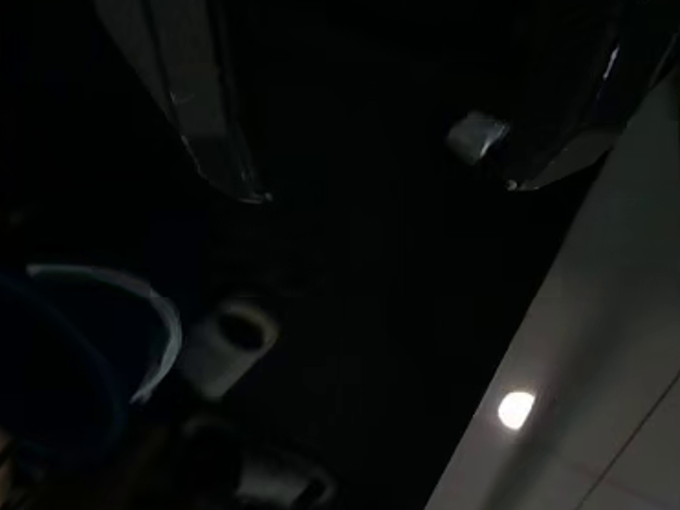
I want to know how far the spot at 193,435 is from the camera.
Answer: 44.2 inches.
Give me the range from the camera to the spot at 570,492.
Answer: 41.6 inches.
What is the true 3D distance from the spot at 208,334 to the spot at 570,492?
Answer: 22.7 inches.
Depth to the spot at 581,265, please.
Answer: 34.0 inches.
Could you figure out which of the spot at 510,474 and the spot at 189,98 is farther away?
Answer: The spot at 510,474.
From this vantage point, how far off is the spot at 253,351?
Answer: 39.4 inches.
Can you estimate how far the spot at 189,98 is from the spot at 193,435?
Answer: 43.4 inches.
